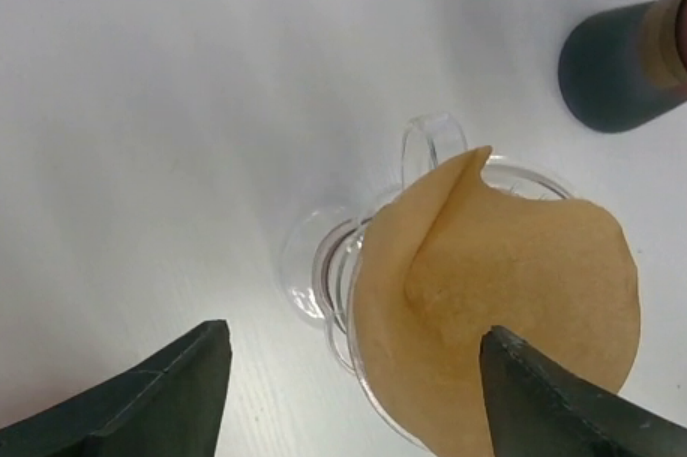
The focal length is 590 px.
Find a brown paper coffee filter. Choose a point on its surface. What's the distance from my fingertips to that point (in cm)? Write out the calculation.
Where the fingertips would meet: pixel (351, 341), depth ≈ 14.9 cm
Brown paper coffee filter: pixel (462, 256), depth ≈ 17.7 cm
Ahead = object depth − fingertip depth = 17.7 − 14.9 = 2.8 cm
Right of the fingertips ≈ 3.4 cm
Down from the fingertips ≈ -2.2 cm
Total distance = √(ahead² + right² + down²) = √(2.8² + 3.4² + (-2.2)²) = 4.9 cm
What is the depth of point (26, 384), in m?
0.353
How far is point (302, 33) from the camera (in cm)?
38.3
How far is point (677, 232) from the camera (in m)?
0.472
